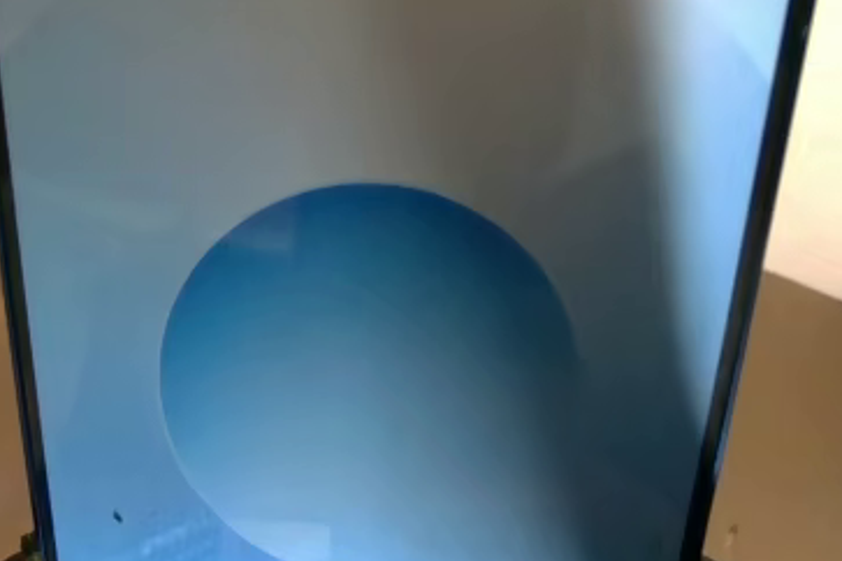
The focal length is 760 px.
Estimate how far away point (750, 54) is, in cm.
6.7
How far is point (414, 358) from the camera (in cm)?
7.9
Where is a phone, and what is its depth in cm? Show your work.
Pixel: (386, 137)
Edge pixels: (12, 331), (745, 331)
Size in the image = 745 - 12 = 733 px
Physical size ≈ 7.5 cm
Distance = focal length · physical size / size in the image = 760 · 7.5 / 733 = 7.8 cm
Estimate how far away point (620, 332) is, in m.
0.076
